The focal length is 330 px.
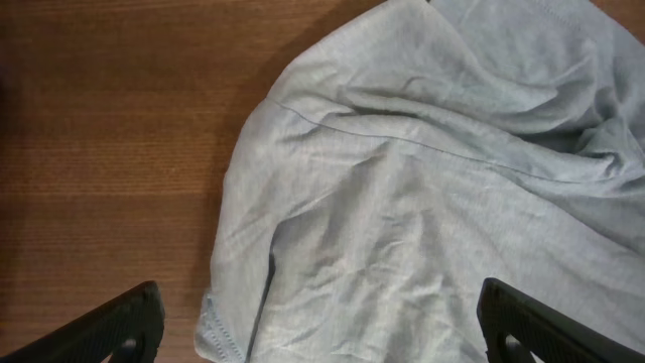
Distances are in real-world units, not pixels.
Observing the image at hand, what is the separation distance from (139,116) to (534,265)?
26.4 centimetres

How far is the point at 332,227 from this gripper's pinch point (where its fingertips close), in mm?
107

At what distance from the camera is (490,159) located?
203 millimetres

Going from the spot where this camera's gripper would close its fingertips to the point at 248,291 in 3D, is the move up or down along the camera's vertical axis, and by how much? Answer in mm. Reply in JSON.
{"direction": "down", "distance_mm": 30}

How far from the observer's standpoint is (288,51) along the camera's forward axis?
0.206m

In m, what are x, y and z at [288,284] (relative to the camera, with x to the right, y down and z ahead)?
(-0.021, 0.062, 0.199)

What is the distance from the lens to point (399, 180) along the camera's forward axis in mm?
203

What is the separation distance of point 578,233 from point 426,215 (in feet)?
0.315

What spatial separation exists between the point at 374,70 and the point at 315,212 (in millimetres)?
94

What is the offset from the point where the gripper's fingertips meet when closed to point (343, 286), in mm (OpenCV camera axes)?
(13, 30, 106)

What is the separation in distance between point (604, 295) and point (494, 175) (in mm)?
101

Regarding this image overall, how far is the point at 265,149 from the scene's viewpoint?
0.190 metres

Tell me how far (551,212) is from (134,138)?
0.265m

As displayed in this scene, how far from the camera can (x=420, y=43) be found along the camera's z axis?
0.196 m

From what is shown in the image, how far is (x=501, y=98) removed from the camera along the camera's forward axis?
20.3 cm

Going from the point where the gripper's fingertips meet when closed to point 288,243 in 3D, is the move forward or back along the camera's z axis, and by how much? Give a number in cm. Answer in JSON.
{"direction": "forward", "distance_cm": 10.6}

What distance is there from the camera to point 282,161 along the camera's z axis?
0.642 ft

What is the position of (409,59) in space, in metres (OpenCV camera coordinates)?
(0.052, -0.075, 0.199)

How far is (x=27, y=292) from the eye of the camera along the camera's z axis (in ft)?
0.663

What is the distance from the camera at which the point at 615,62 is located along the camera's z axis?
204 millimetres

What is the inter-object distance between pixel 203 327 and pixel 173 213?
2.77 inches

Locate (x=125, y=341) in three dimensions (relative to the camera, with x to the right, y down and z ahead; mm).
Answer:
(-48, 38, 78)
